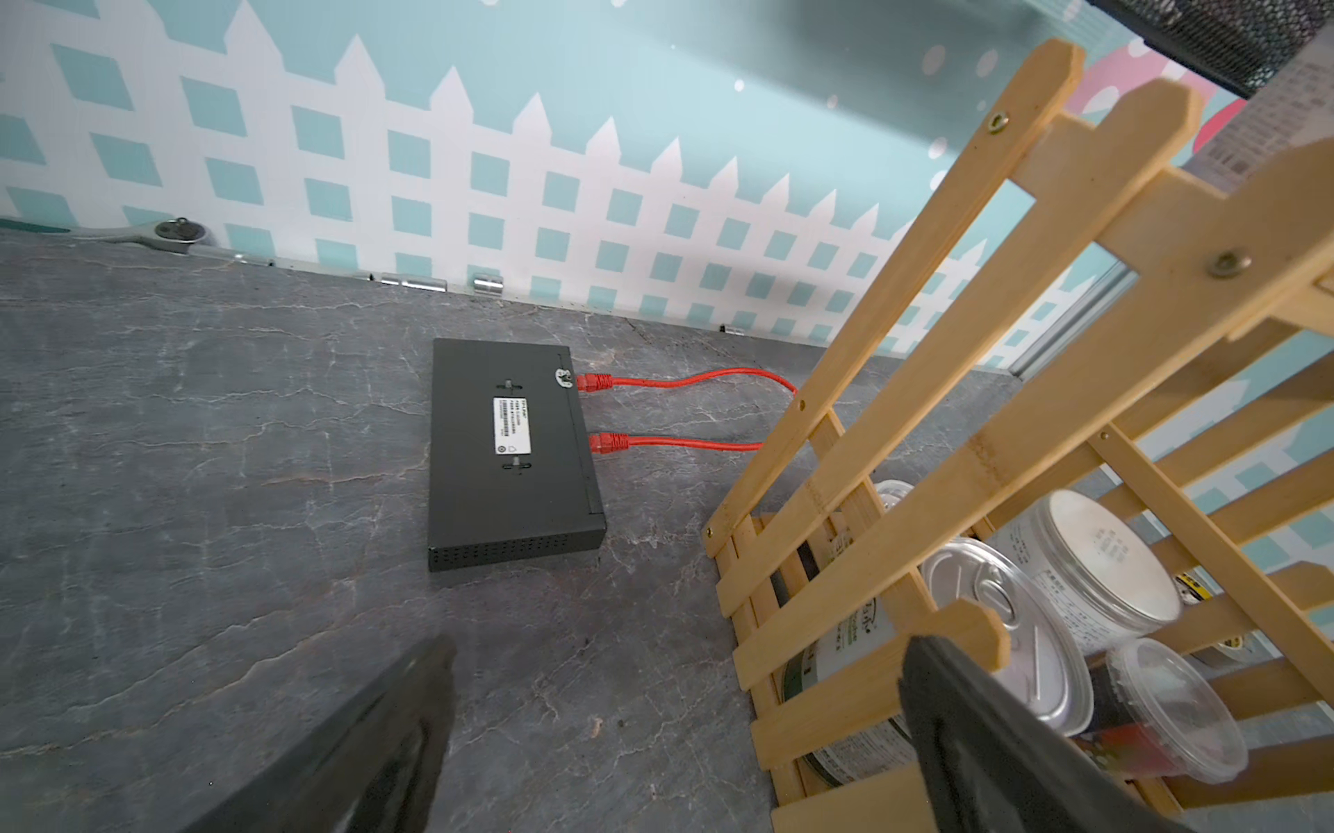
> What's the camera's distance to the white-lidded silver canister located at (1044, 675)? No need to be exact. Spell it out.
one hundred eighty-four millimetres
> What's the camera's distance to the white-lidded jar located at (1100, 574)? No need to be exact. Spell it out.
two hundred sixty-two millimetres
> What's the camera's distance to the black box? No need to be exact. Spell it out.
two hundred seventy-seven millimetres
> How wide should I open the fingers to get around the black box? No need to be exact. Spell it out.
ninety-seven millimetres
